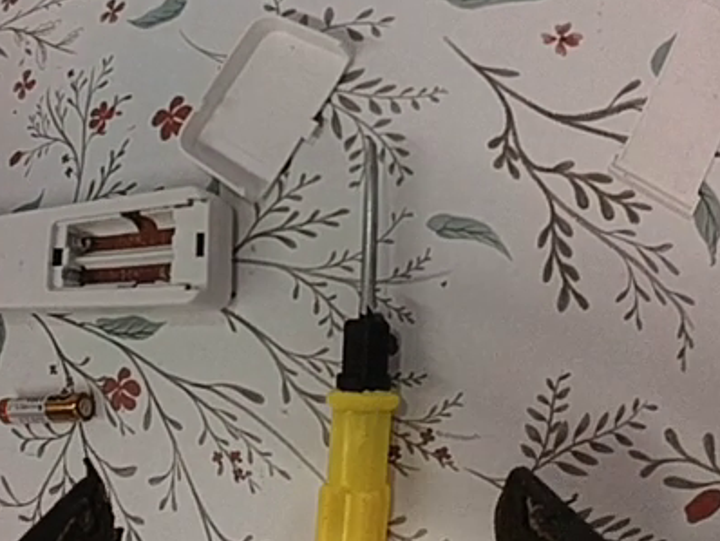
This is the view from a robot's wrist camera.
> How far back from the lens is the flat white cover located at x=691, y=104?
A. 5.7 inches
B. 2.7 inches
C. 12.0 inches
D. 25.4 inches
A
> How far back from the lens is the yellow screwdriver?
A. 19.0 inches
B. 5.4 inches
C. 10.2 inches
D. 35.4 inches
B
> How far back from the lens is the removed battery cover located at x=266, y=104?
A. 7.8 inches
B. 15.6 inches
A
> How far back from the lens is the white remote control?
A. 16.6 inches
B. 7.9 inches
B
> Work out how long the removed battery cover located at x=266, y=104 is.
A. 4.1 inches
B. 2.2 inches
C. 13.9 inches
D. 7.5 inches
B
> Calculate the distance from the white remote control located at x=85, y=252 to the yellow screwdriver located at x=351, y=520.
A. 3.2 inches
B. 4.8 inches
B
